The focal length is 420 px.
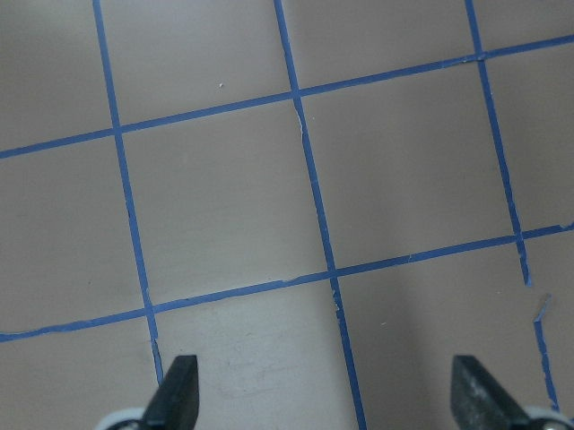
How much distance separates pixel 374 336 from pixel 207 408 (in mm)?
231

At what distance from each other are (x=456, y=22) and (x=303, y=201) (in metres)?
0.307

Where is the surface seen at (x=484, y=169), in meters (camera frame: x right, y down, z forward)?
(0.251, -0.060, 0.534)

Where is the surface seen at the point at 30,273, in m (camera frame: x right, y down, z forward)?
(-0.338, 0.075, 0.542)

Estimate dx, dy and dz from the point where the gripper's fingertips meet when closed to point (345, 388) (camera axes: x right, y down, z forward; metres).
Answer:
(0.059, 0.160, 0.367)

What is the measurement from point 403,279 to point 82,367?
1.406 feet

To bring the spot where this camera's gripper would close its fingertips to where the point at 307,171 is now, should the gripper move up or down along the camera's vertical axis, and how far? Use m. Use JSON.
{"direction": "up", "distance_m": 0.116}

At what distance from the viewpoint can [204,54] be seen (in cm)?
54.8

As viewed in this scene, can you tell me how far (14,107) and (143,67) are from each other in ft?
0.589

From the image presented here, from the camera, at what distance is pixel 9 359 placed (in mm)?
538

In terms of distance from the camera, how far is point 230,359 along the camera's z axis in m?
0.532

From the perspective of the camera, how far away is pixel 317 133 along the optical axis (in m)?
0.541

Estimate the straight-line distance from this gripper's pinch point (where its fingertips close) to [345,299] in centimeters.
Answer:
37.9

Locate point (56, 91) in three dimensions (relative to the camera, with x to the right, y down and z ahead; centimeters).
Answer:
(-30.8, -16.6, 55.1)

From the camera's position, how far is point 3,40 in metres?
0.555

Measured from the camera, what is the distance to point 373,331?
529mm

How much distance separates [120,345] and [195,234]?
172 millimetres

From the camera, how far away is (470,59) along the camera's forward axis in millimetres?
539

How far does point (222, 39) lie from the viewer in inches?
21.59

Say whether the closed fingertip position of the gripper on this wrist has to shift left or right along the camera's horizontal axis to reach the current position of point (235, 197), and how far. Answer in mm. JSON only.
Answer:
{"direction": "left", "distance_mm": 82}

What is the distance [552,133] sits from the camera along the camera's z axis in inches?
20.99

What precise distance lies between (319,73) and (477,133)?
0.218 metres
